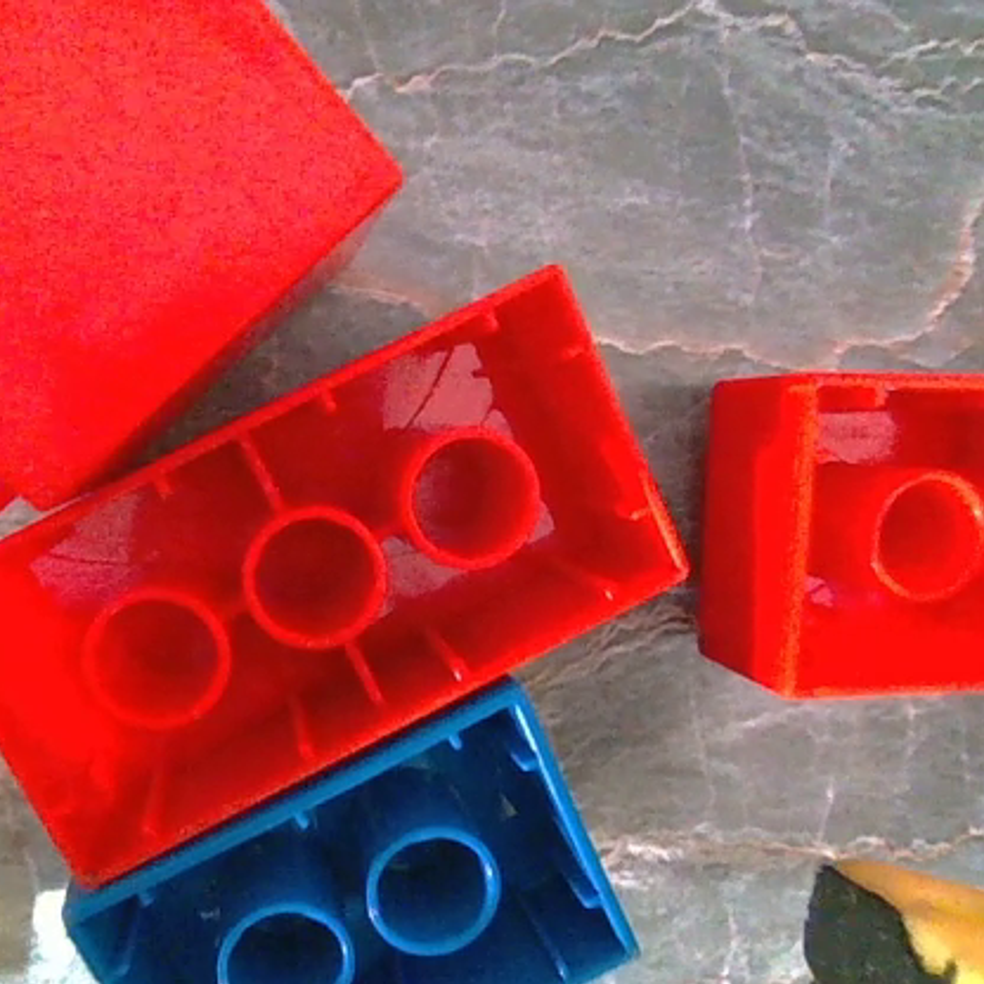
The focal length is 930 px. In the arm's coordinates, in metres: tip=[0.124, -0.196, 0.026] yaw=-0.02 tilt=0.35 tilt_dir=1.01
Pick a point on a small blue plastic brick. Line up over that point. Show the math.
Small blue plastic brick: at (412, 900)
Spot straight below the gripper: (383, 914)
Offset right in the image: about 0.004 m
Offset up in the image: about 0.000 m
Image right, in the arm's axes = (cos(yaw), sin(yaw)) = (cos(-0.02), sin(-0.02)) = (1.000, -0.020)
Image up, in the arm's axes = (-sin(yaw), cos(yaw)) = (0.020, 1.000)
Move = offset right * image right + offset up * image up = 0.004 * (1.000, -0.020) + 0.000 * (0.020, 1.000) = (0.004, 0.000) m
Target = tip + move = (0.124, -0.196) + (0.004, 0.000) = (0.128, -0.196) m
Distance to move = sqrt(0.004^2 + 0.000^2) = 0.004 m
Lined up before moving (within 0.02 m)? 0.004 < 0.02, so yes
